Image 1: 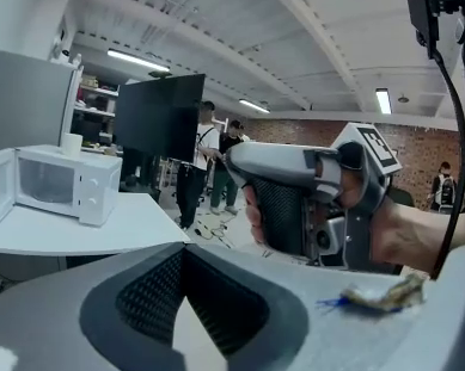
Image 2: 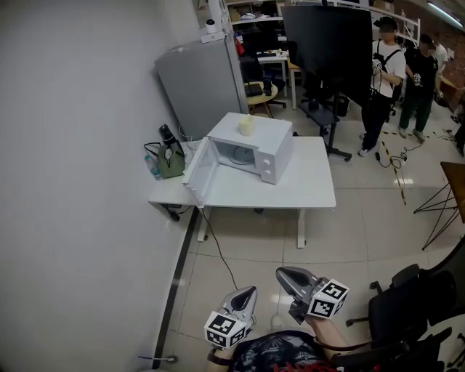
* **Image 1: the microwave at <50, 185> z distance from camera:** 0.67m
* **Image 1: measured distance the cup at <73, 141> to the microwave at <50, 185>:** 0.36m
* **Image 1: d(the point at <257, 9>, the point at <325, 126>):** 3.51m
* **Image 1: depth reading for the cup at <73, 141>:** 0.57m
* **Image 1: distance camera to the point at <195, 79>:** 1.24m
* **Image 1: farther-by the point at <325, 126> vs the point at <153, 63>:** 1.73m
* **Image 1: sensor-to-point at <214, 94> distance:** 4.37m
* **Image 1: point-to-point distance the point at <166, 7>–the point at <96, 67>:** 2.32m
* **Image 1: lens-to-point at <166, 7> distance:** 1.62m
